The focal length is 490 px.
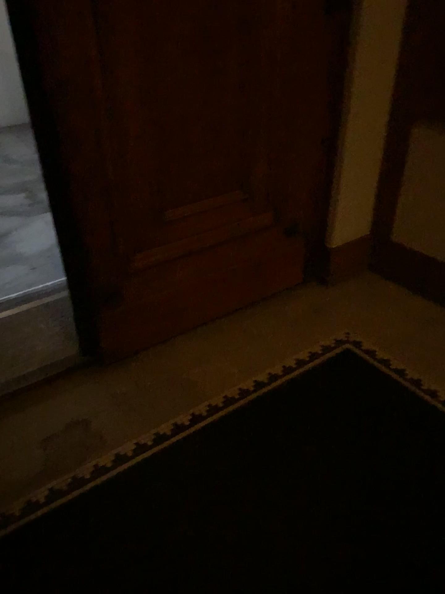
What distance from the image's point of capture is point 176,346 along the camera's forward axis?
89.4 inches

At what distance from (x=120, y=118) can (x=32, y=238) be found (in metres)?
3.49

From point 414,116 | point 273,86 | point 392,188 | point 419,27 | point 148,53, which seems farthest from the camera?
point 392,188

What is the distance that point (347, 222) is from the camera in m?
2.61

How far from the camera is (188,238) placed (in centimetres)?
213

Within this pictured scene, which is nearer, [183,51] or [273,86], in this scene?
[183,51]

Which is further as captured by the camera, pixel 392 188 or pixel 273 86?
pixel 392 188

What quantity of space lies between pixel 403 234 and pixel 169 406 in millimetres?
1541

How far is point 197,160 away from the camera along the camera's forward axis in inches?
78.3

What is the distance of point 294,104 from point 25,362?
1.62 metres

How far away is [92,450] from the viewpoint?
5.84 ft

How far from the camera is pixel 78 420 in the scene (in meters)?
1.90

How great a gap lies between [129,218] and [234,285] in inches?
27.4

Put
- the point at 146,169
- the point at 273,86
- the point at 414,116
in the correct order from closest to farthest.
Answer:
1. the point at 146,169
2. the point at 273,86
3. the point at 414,116

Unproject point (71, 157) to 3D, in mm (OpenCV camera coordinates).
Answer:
(-511, -452, 1676)

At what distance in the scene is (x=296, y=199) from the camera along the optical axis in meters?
2.40

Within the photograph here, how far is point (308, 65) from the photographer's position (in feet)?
6.82

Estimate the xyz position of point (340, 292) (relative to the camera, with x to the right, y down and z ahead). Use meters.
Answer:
(0.64, 0.01, 2.63)

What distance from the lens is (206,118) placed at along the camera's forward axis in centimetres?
193

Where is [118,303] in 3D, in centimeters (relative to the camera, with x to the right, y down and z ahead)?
(-43, 6, 206)

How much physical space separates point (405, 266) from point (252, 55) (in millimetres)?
1394

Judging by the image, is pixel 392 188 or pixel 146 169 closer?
pixel 146 169

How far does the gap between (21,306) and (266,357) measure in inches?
53.9
